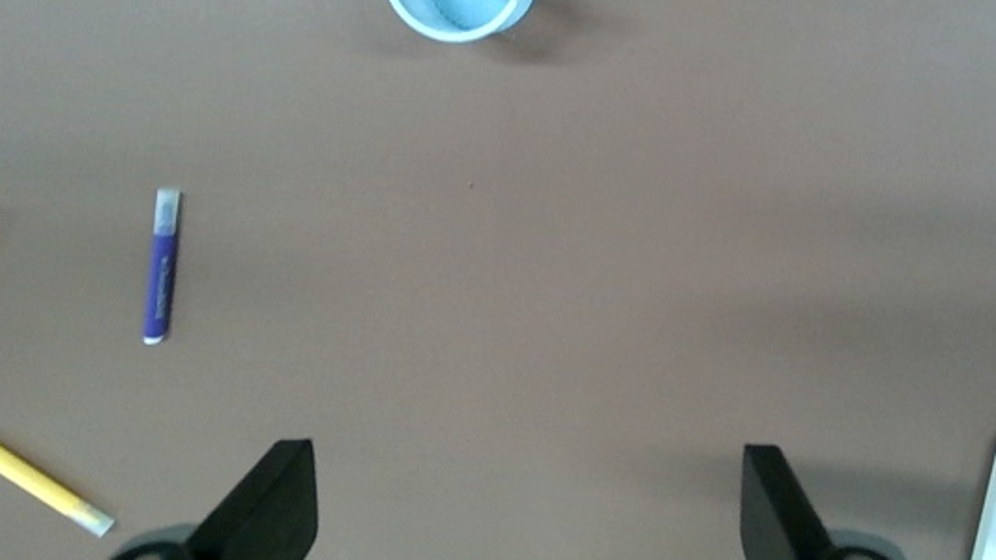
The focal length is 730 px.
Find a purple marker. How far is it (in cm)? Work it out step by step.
Position in the image: (158, 308)
Endpoints: (154, 344), (170, 189)
Size in pixels = sqrt((170 - 154)^2 + (344 - 189)^2) = 156 px
Real size ≈ 13.1 cm
Distance from the camera = focal length * real size / size in pixels = 730 * 13.1 / 156 = 61.3 cm
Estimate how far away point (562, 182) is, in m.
0.561
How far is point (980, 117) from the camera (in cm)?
54.0
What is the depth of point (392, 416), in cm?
60.7
